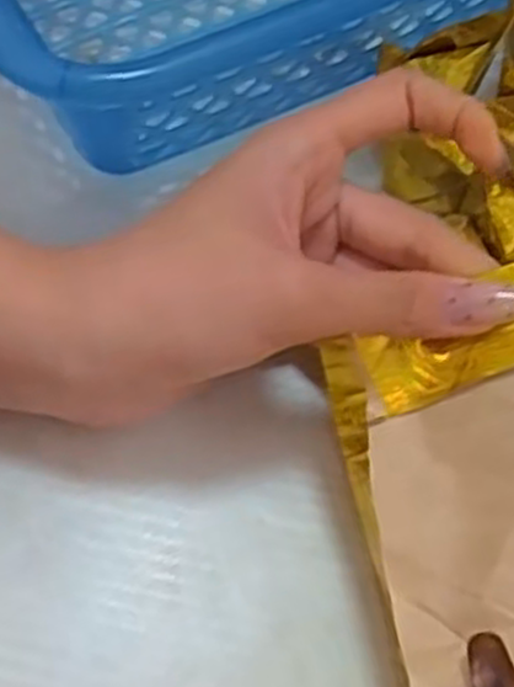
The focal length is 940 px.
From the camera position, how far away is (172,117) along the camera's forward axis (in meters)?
0.297

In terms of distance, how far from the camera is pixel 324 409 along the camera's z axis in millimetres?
302

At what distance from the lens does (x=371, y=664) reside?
0.271 m

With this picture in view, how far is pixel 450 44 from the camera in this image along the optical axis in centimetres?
34.5

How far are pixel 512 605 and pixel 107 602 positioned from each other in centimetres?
10.8

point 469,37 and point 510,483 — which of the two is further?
point 469,37

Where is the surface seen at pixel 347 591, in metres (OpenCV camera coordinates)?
(0.026, 0.068, 0.279)

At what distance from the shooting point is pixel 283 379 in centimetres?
30.4

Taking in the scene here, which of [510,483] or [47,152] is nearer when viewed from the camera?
[510,483]

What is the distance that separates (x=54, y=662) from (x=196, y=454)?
67mm

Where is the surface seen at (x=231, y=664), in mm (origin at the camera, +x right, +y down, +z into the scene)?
(-7, 84, 268)

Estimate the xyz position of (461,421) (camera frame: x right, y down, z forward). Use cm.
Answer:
(5.4, 1.9, 25.3)

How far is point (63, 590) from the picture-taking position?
27.3 cm

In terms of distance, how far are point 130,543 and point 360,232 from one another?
110 millimetres

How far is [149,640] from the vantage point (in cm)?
27.0

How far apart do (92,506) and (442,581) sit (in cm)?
10.0

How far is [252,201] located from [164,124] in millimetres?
68

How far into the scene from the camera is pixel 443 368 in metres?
0.258

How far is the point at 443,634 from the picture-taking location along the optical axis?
251 mm

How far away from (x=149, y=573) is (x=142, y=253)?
0.302 feet
